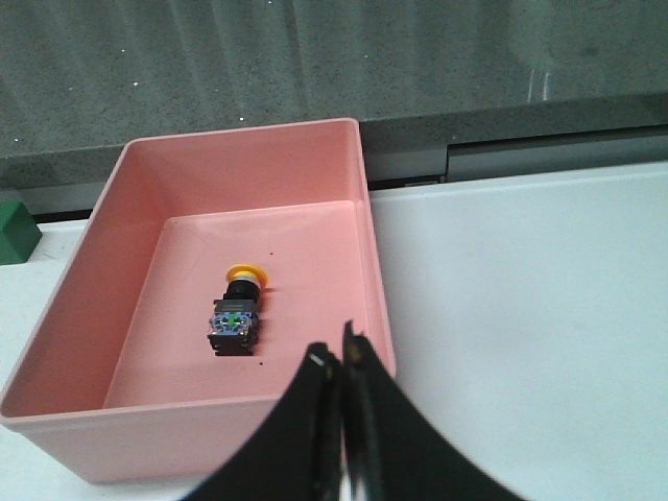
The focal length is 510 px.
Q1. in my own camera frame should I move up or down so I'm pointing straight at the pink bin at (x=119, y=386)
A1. Down

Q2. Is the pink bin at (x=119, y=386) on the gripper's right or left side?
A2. Left

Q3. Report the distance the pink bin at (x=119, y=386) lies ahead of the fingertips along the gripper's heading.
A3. Roughly 26.0 centimeters

